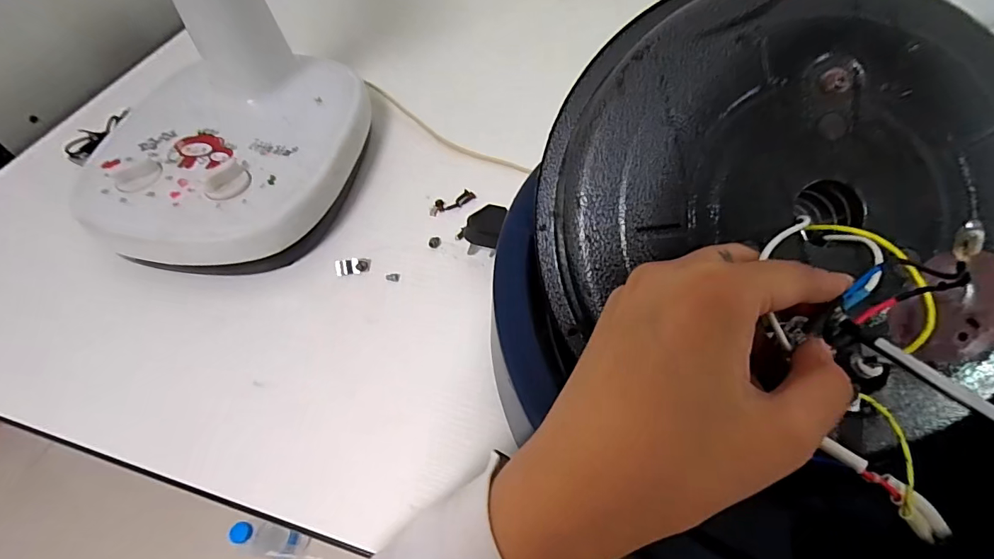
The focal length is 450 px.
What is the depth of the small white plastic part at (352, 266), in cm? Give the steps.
Edges: (335, 269), (370, 264)
Real span ≈ 2.6 cm
Span in pixels = √((370 − 335)² + (269 − 264)²) = 35 px
Depth = focal length × real span ÷ span in pixels = 450 × 2.6 ÷ 35 = 33.4 cm
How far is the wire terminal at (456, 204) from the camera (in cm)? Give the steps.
Edges: (429, 211), (476, 195)
Real span ≈ 4.0 cm
Span in pixels = √((476 − 429)² + (211 − 195)²) = 50 px
Depth = focal length × real span ÷ span in pixels = 450 × 4.0 ÷ 50 = 36.0 cm
